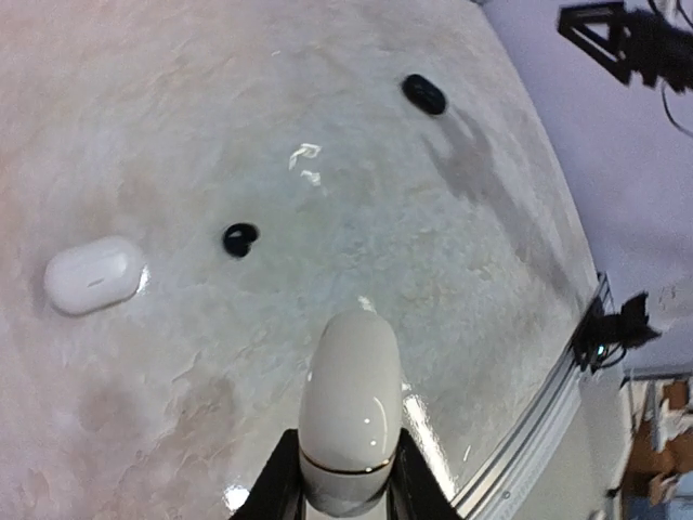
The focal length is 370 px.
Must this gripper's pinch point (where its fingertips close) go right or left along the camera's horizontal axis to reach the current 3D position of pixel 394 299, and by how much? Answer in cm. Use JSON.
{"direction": "right", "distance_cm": 4.7}

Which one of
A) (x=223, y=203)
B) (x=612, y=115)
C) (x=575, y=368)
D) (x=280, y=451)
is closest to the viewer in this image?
(x=280, y=451)

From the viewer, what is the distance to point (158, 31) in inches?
10.08

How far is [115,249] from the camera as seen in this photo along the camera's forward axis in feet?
0.643

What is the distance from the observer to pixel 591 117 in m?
0.642

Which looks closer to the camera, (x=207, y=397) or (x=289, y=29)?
(x=207, y=397)

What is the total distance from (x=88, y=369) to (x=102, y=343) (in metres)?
0.020

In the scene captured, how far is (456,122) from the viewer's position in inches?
18.54

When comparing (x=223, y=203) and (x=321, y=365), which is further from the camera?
(x=223, y=203)

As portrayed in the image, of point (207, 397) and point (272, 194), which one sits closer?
point (207, 397)

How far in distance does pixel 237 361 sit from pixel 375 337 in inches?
7.39

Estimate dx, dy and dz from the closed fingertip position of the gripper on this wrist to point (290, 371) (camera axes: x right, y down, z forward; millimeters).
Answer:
(-40, 35, 174)

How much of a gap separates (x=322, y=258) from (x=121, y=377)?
0.590ft

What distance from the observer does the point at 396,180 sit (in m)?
0.375

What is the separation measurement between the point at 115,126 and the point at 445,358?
366 millimetres

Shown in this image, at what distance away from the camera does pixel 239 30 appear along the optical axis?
1.001 feet

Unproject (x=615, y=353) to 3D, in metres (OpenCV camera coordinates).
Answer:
(0.654, 0.238, 0.698)

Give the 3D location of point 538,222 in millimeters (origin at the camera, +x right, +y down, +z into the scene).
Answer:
(324, -53, 552)

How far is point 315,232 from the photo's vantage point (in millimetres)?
306

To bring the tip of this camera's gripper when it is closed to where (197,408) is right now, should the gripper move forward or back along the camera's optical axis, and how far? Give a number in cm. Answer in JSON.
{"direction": "forward", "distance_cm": 12.9}

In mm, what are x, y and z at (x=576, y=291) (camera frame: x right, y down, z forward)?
(441, 70, 600)

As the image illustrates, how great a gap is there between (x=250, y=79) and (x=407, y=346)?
285mm

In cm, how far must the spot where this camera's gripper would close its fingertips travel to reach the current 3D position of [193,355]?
17.1

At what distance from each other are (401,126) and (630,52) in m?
0.259

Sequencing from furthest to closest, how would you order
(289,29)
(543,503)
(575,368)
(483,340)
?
(575,368), (543,503), (483,340), (289,29)

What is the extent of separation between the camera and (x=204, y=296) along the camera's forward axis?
0.243 meters

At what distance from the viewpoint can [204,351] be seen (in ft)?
0.769
